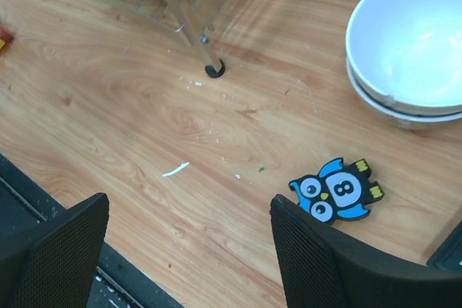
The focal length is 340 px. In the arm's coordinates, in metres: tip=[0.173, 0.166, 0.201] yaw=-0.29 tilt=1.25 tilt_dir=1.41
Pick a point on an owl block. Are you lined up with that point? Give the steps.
Owl block: pixel (335, 193)
Where the gripper would land if lowered vertically: (268, 245)
Gap right in the picture ≈ 0.065 m
Gap up in the picture ≈ 0.039 m
Picture right, in the arm's axes = (cos(yaw), sin(yaw)) = (cos(-0.29), sin(-0.29)) = (0.958, -0.286)
Picture up, in the arm's axes = (-sin(yaw), cos(yaw)) = (0.286, 0.958)
Move = gap right × picture right + gap up × picture up = 0.065 × (0.958, -0.286) + 0.039 × (0.286, 0.958) = (0.073, 0.019) m
New position = tip + move = (0.173, 0.166) + (0.073, 0.019) = (0.246, 0.185) m
Length of the move = √(0.073² + 0.019²) = 0.075 m
Lined up (within 0.02 m)? 0.075 ≥ 0.02, so no
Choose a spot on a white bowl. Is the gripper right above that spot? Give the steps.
White bowl: pixel (441, 31)
Where the gripper would land if lowered vertically: (268, 245)
Gap right in the picture ≈ 0.159 m
Gap up in the picture ≈ 0.151 m
Picture right, in the arm's axes = (cos(yaw), sin(yaw)) = (cos(-0.29), sin(-0.29)) = (0.958, -0.286)
Picture up, in the arm's axes = (-sin(yaw), cos(yaw)) = (0.286, 0.958)
Move = gap right × picture right + gap up × picture up = 0.159 × (0.958, -0.286) + 0.151 × (0.286, 0.958) = (0.196, 0.099) m
New position = tip + move = (0.173, 0.166) + (0.196, 0.099) = (0.369, 0.265) m
Length of the move = √(0.196² + 0.099²) = 0.220 m
Lined up (within 0.02 m)? 0.220 ≥ 0.02, so no
